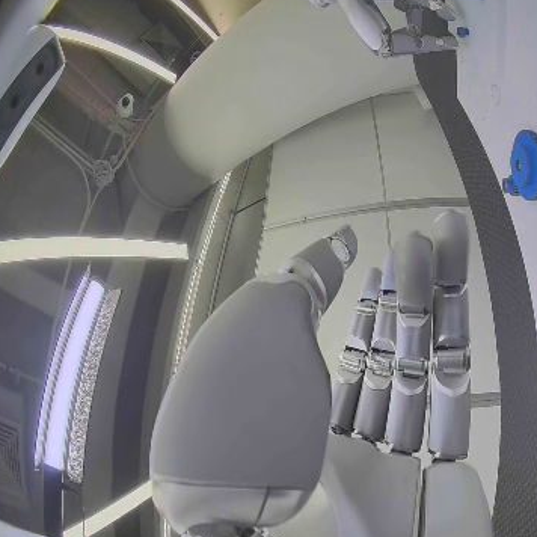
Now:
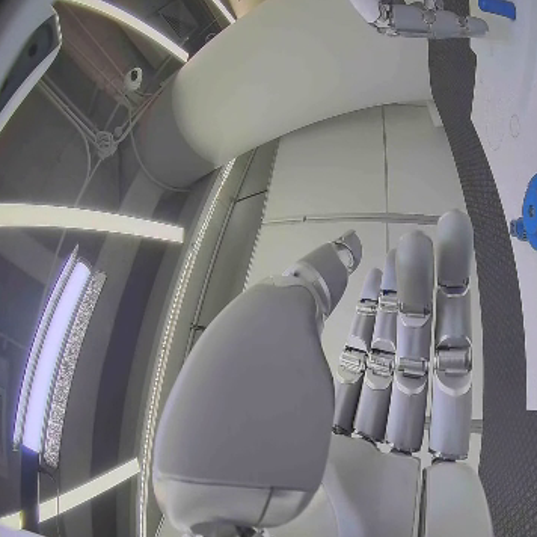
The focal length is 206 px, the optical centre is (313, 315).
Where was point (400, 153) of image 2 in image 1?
[392, 142]
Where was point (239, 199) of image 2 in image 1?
[238, 211]
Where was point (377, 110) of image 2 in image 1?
[366, 104]
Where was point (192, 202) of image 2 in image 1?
[193, 219]
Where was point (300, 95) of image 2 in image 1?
[290, 100]
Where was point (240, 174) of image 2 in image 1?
[237, 185]
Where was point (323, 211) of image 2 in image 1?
[323, 209]
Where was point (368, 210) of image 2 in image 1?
[367, 201]
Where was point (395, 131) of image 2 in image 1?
[386, 122]
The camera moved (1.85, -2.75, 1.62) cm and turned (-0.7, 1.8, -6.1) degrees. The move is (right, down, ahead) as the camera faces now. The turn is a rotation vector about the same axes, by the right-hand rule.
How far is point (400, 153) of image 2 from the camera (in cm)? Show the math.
In image 1: (392, 142)
Lens distortion: too large to triangulate
Depth: about 102.8 cm
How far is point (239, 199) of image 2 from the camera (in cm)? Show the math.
In image 1: (238, 211)
Lens distortion: too large to triangulate
Depth: about 196.4 cm
